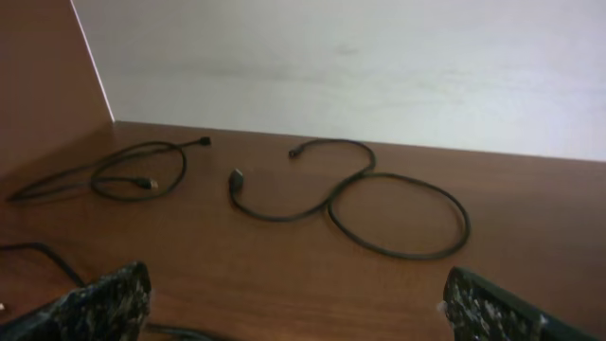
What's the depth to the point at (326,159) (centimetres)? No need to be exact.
About 55cm from the camera.
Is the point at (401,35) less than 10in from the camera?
No
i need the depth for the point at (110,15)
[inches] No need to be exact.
23in, roughly.
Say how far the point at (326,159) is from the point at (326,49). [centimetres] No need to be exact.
I'd say 20cm.
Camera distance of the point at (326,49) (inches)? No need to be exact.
Around 22in.
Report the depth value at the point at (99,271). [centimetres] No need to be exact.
32cm.
